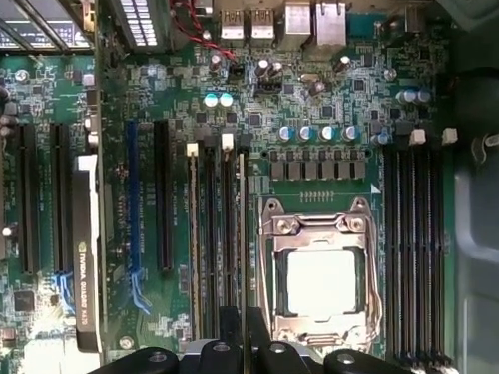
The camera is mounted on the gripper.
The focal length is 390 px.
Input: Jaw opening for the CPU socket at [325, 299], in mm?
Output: 74 millimetres
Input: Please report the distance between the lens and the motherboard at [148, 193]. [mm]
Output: 241 millimetres
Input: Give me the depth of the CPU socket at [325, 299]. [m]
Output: 0.242 metres
